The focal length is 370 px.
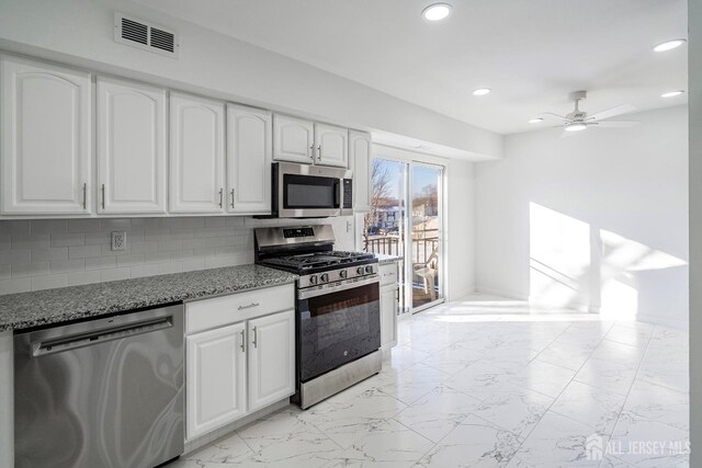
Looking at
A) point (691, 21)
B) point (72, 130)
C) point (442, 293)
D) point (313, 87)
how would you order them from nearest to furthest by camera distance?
point (691, 21), point (72, 130), point (313, 87), point (442, 293)

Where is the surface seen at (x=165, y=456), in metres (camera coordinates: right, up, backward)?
(-1.03, -1.24, -2.03)

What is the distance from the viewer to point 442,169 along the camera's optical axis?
555 cm

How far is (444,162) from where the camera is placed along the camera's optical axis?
18.1 feet

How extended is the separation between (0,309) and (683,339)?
572 cm

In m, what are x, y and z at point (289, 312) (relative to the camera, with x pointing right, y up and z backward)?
(-0.44, -0.56, -2.60)

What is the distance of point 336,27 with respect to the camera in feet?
7.88

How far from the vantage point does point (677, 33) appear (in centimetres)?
249

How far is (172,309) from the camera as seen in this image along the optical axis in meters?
2.02

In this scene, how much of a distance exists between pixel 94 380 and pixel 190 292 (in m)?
0.59

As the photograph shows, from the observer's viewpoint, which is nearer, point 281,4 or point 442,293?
point 281,4

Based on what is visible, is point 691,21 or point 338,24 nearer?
point 691,21

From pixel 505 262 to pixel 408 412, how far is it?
3980 mm

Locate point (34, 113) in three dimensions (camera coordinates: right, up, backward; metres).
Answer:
(-1.59, 0.61, -1.83)

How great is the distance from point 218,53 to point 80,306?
175 centimetres

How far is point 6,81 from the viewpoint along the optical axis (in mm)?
1756

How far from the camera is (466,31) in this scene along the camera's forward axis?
245 centimetres

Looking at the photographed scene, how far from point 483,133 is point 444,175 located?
806mm

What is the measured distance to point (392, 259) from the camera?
3.55 m

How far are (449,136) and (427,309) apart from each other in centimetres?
242

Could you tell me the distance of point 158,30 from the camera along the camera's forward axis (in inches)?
85.4

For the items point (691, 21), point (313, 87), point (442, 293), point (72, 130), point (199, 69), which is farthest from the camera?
point (442, 293)

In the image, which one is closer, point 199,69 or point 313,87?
point 199,69
